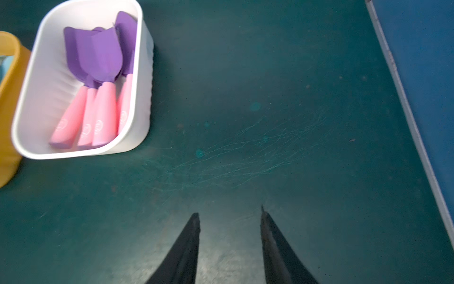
For a straight-on approach to the white plastic tub at (145, 74), shift the end effector 0.133m to the left and 0.055m up.
The white plastic tub at (145, 74) lies ahead of the gripper tips, along the gripper axis, by 0.206m.
